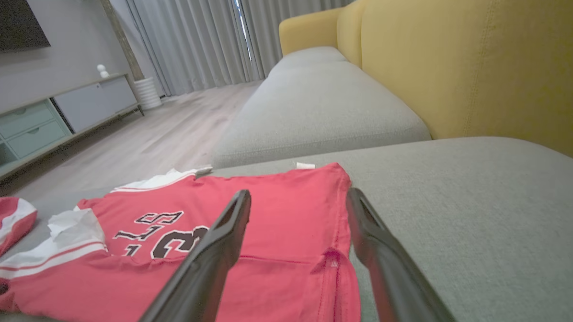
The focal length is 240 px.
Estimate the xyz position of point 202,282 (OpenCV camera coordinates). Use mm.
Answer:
(-23, 34, 64)

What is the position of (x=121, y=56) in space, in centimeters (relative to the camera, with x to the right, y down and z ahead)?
(-207.2, -132.1, 307.0)

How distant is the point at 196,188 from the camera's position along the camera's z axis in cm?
35.8

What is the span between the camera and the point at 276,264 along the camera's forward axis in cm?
20.0

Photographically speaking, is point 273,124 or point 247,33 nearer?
point 273,124

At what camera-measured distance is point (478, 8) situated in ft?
1.32

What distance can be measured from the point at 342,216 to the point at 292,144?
0.34 metres

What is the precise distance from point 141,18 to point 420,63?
3.99 metres

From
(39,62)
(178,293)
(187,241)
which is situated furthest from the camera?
(39,62)

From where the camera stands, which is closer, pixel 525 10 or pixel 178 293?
pixel 178 293

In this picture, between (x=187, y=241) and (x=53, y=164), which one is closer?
(x=187, y=241)

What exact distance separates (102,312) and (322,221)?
0.695 feet

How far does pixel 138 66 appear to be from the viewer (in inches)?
119.55

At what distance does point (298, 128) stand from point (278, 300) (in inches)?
18.07

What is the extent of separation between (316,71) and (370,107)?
65.3cm

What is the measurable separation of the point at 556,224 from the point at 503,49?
34.6 centimetres

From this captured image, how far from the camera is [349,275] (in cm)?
17.9

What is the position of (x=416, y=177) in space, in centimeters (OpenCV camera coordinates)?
(16.8, 2.1, 29.6)

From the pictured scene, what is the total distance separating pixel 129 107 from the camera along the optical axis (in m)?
2.64

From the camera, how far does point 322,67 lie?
1272 millimetres

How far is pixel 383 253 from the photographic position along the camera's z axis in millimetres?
71

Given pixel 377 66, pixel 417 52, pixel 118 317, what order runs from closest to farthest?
pixel 118 317, pixel 417 52, pixel 377 66

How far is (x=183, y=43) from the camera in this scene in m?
3.47
